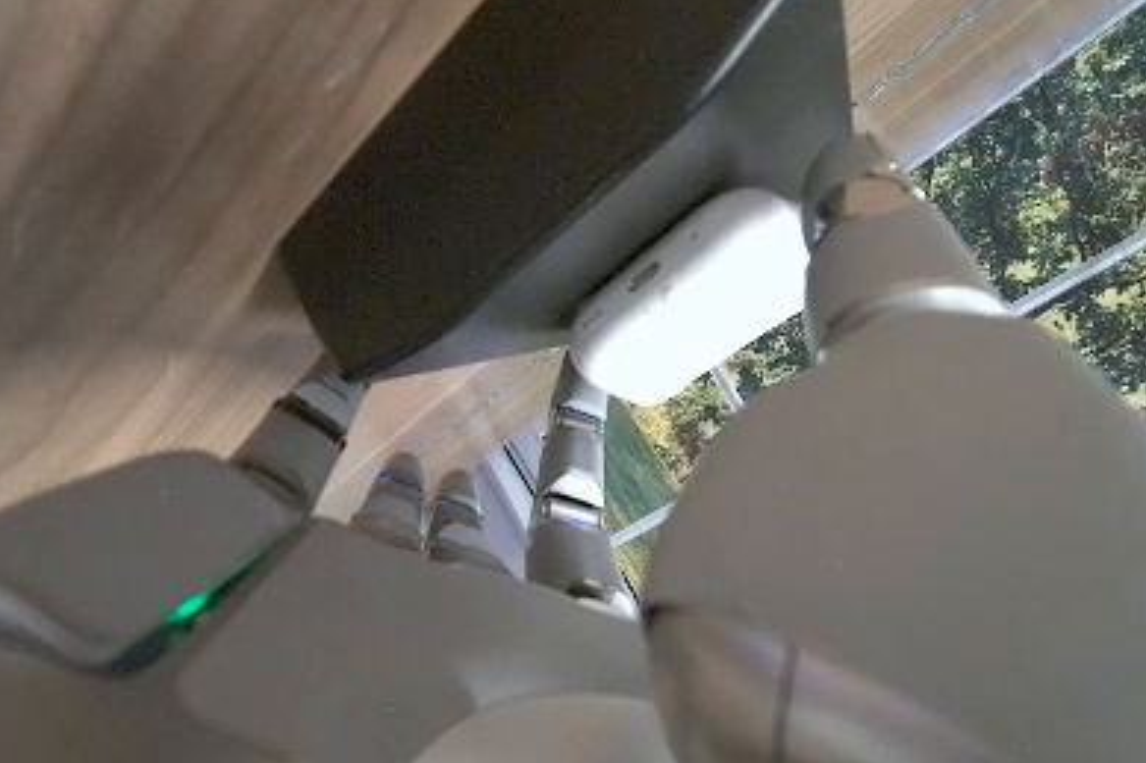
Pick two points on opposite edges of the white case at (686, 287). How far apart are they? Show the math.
Actual span: about 2.9 cm
Edge pixels: (658, 246), (731, 353)
Span in the image = sqrt((731 - 658)^2 + (353 - 246)^2) = 130 px
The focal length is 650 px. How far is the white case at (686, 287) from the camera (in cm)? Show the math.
Distance from the camera = focal length * actual span / span in the image = 650 * 2.9 / 130 = 14.5 cm
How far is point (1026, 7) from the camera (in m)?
0.32
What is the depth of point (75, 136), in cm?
8.2
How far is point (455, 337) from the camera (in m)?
0.12
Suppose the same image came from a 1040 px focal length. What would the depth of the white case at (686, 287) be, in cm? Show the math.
Distance from the camera = focal length * actual span / span in the image = 1040 * 2.9 / 130 = 23.2 cm
